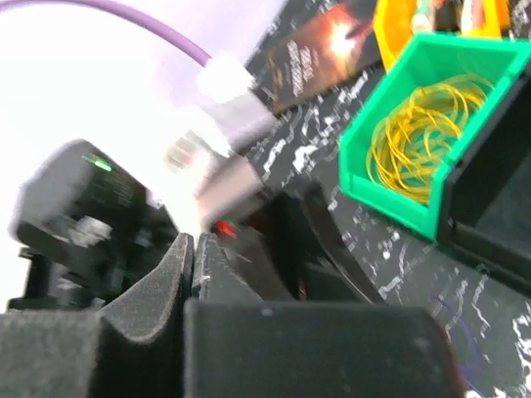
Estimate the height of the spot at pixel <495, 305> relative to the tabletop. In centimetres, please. 0.0
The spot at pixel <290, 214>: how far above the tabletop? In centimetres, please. 23.9
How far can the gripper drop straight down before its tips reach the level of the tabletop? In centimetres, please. 31.5
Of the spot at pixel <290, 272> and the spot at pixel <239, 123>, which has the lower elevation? spot at pixel <290, 272>
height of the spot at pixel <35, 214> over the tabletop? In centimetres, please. 32.9
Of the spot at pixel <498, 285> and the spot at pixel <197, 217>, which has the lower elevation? spot at pixel <498, 285>
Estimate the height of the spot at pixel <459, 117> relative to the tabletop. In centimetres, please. 2.0
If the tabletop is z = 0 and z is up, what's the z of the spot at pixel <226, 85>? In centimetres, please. 31.1
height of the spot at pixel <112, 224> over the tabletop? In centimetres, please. 29.4
